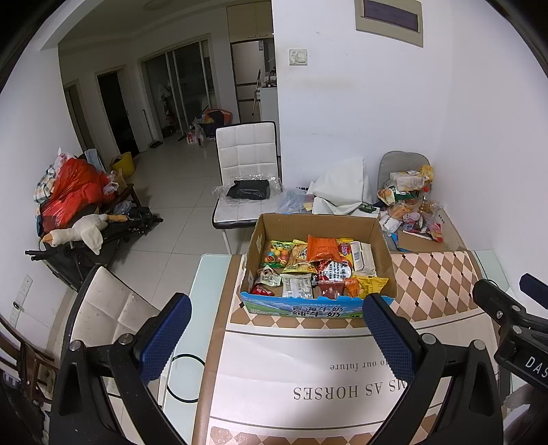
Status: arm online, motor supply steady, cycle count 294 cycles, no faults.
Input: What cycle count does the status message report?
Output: 294 cycles
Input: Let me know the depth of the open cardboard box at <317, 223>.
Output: The open cardboard box at <317, 223> sits about 58 cm away.
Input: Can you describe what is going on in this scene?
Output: Black gripper arms reach in over a dining table where an open box holds colorful packets. White chairs stand around the table, and one chair against the wall is piled with assorted items. A tiled hallway leads back to other rooms on the left.
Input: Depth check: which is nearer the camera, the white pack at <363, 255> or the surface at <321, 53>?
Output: Looks like the white pack at <363, 255>.
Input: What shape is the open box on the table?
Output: Rectangular
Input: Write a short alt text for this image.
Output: A robot's view of a dining table with an open box of colorful packets, in a home with white walls.
